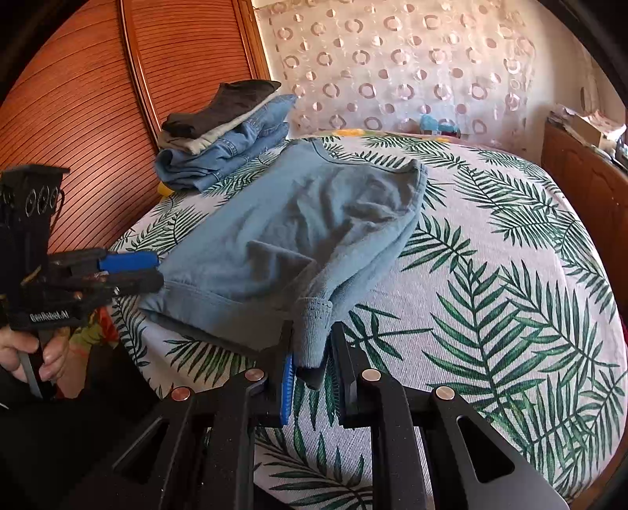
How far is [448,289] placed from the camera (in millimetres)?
162

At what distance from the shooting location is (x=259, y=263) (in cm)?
19.6

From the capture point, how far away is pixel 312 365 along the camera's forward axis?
99 millimetres

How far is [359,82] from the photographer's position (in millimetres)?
1559

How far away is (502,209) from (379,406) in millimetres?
275

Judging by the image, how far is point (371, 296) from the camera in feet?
0.563

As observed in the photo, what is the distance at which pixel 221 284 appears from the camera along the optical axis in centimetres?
18.3

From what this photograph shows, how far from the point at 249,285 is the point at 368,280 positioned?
87 millimetres

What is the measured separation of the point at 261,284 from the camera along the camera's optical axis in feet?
0.595

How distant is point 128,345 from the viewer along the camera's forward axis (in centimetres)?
19.2

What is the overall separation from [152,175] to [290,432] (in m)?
0.967

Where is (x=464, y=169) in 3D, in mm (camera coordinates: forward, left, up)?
(295, -232, 152)

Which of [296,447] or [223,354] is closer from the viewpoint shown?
[296,447]

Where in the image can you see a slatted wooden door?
(79, 118)

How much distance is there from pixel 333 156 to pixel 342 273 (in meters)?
0.298

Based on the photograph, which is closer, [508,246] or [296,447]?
[296,447]

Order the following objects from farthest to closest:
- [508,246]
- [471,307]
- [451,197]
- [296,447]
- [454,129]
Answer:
[454,129] > [451,197] > [508,246] > [471,307] > [296,447]

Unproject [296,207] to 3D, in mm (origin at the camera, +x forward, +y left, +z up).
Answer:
(249, 16, 65)
